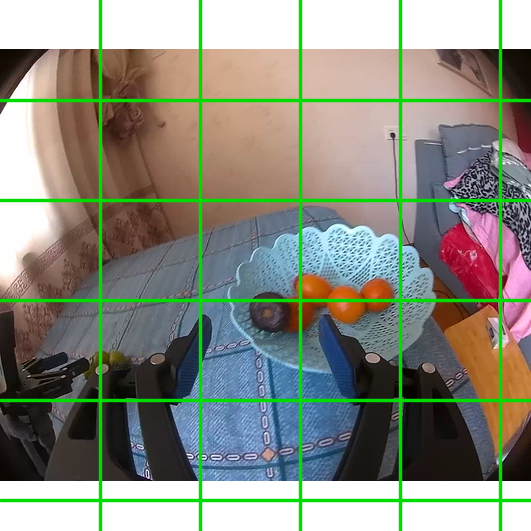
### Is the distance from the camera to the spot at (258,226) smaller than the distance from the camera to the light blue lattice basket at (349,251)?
No.

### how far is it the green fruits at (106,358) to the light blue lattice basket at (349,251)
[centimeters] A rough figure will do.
39

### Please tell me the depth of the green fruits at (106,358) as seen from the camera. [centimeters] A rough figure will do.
21

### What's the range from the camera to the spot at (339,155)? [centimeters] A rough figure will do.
99

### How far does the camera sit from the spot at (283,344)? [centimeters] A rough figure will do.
18

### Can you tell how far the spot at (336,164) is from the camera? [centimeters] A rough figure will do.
102

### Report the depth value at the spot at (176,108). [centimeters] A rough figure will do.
81

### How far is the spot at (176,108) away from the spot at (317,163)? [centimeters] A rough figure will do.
87

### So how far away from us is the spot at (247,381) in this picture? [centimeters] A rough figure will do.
18

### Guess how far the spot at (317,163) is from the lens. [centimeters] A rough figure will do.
102

